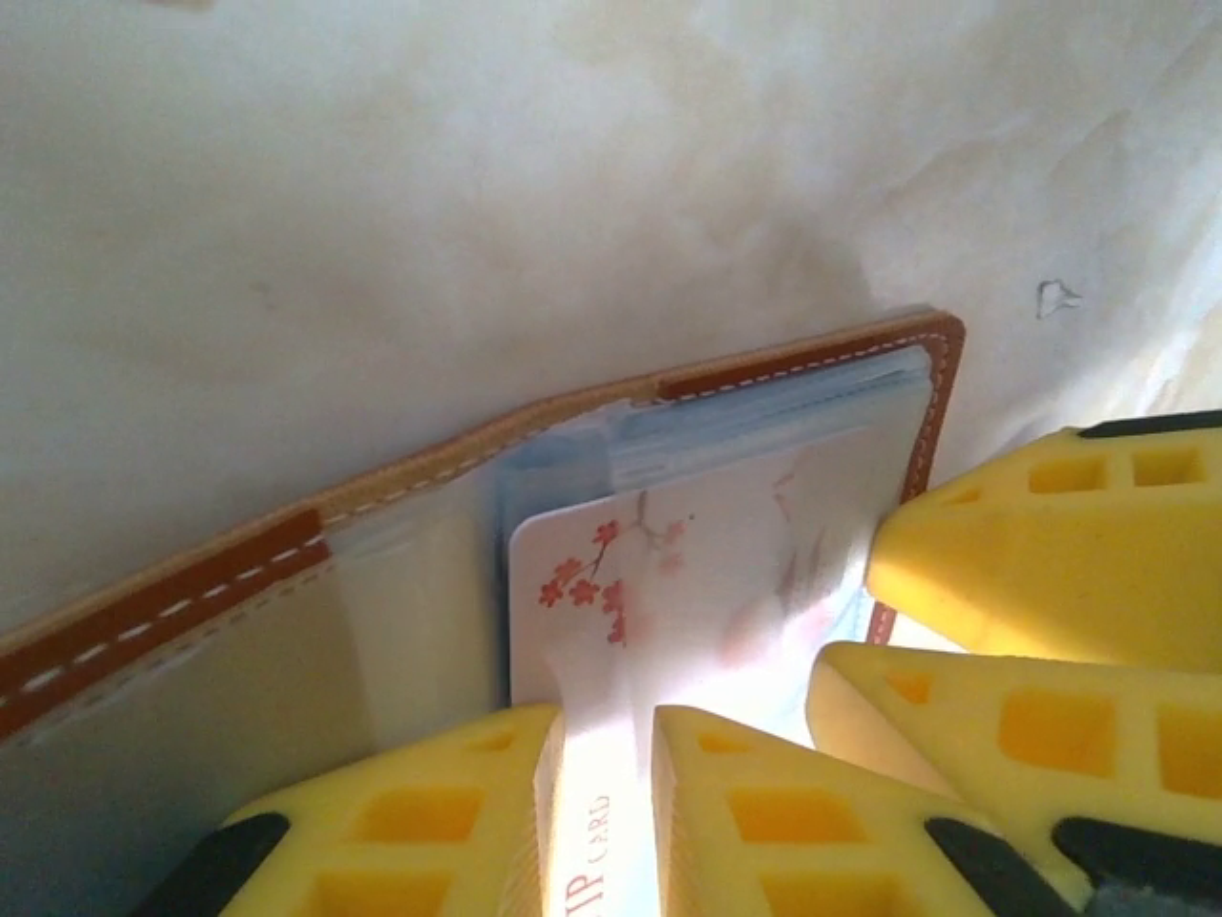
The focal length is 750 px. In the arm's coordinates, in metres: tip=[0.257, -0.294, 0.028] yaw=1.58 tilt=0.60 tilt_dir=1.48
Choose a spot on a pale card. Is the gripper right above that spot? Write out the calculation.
Pale card: pixel (707, 574)
Where the gripper would land: (586, 717)
Gap right in the picture ≈ 0.018 m
Gap up in the picture ≈ 0.015 m
Picture right, in the arm's axes = (cos(yaw), sin(yaw)) = (cos(1.58), sin(1.58)) = (-0.009, 1.000)
Picture up, in the arm's axes = (-sin(yaw), cos(yaw)) = (-1.000, -0.009)
Move = gap right × picture right + gap up × picture up = 0.018 × (-0.009, 1.000) + 0.015 × (-1.000, -0.009) = (-0.015, 0.018) m
Goal = tip + move = (0.257, -0.294) + (-0.015, 0.018) = (0.242, -0.276) m
Length of the move = √((-0.015)² + 0.018²) = 0.023 m
Lined up (within 0.02 m)? 0.023 ≥ 0.02, so no
